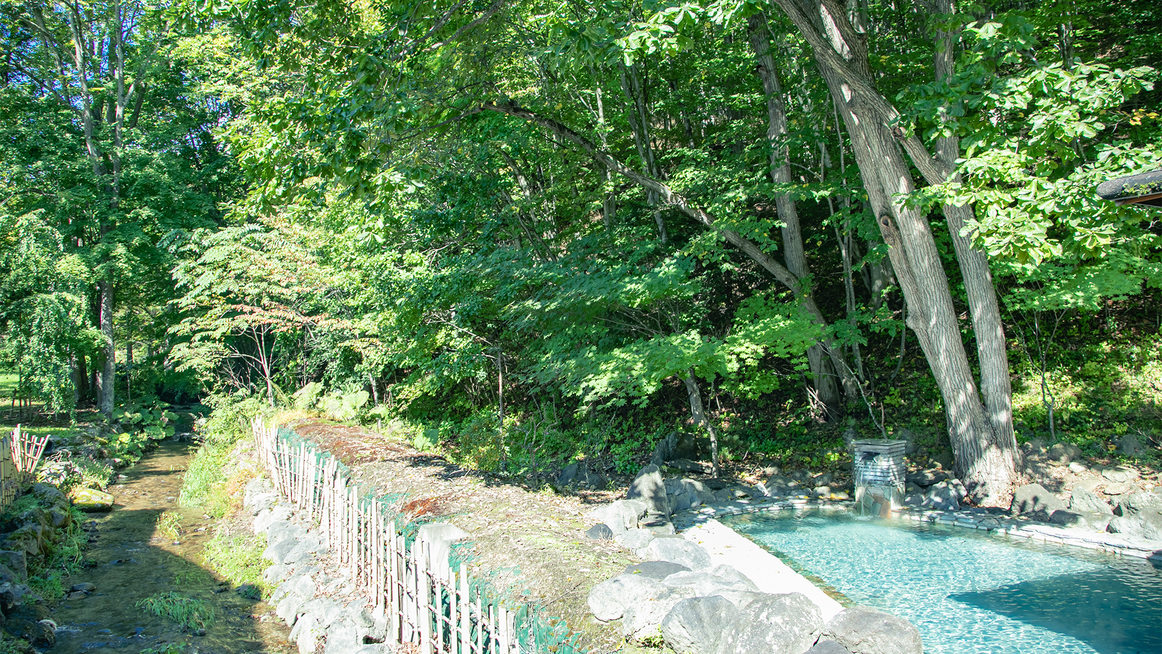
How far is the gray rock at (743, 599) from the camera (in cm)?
352.7
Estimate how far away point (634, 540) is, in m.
5.980
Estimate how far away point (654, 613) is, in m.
3.512
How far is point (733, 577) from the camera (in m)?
4.324
